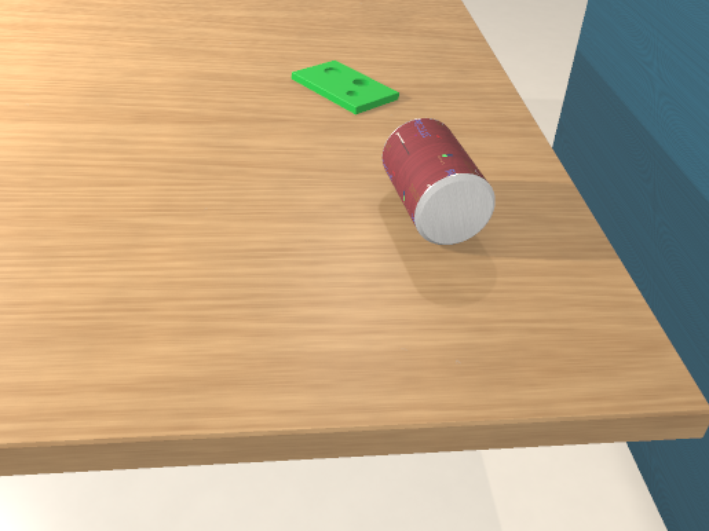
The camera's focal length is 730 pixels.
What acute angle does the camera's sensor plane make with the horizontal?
52 degrees
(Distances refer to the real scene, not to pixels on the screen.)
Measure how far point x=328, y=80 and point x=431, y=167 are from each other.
315 mm
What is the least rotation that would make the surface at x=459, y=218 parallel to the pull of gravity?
0 degrees
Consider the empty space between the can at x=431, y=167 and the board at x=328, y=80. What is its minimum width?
150 mm
